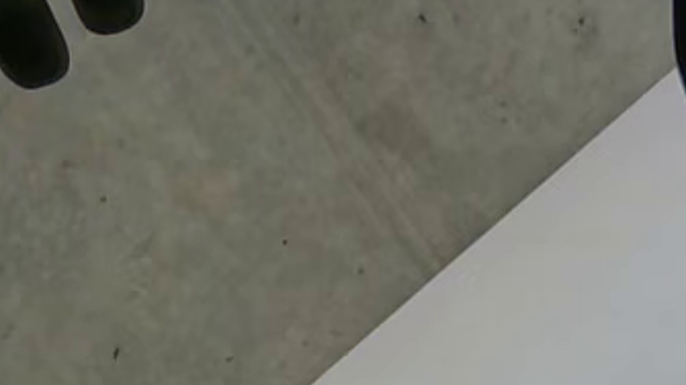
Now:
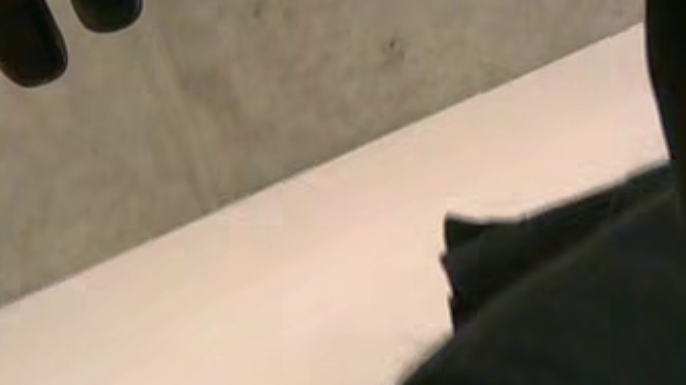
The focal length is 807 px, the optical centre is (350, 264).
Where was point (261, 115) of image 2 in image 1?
[458, 145]
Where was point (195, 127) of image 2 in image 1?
[389, 180]
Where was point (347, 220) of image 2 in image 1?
[631, 219]
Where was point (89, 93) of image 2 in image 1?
[262, 173]
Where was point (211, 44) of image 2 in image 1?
[381, 78]
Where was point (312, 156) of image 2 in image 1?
[529, 176]
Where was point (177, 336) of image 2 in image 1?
out of view
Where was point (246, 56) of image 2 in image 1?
[423, 81]
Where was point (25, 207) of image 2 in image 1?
[225, 328]
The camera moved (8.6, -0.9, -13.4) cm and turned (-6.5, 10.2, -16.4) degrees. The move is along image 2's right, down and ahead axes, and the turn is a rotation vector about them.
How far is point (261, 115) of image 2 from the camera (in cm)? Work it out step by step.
In image 1: (458, 145)
Lens distortion: small
Corrected for the turn = (458, 145) rotated by (6.5, -10.2, 16.4) degrees = (359, 68)
Parallax in x = 359 - 261 = 98 px
Pixels from centre = 359 - 350 = 9 px
Depth = (focal length * move right - pixels from centre * move ahead) / parallax = (807 * 8.6 - 9 * (-13.4)) / 98 = (6940.2 - (-120.6)) / 98 = 7060.8 / 98 = 72.0 cm
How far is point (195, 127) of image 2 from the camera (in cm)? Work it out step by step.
In image 1: (389, 180)
Lens distortion: small
Corrected for the turn = (389, 180) rotated by (6.5, -10.2, 16.4) degrees = (282, 81)
Parallax in x = 282 - 195 = 87 px
Pixels from centre = 282 - 350 = -68 px
Depth = (focal length * move right - pixels from centre * move ahead) / parallax = (807 * 8.6 - (-68) * (-13.4)) / 87 = (6940.2 - 911.2) / 87 = 6029 / 87 = 69.3 cm
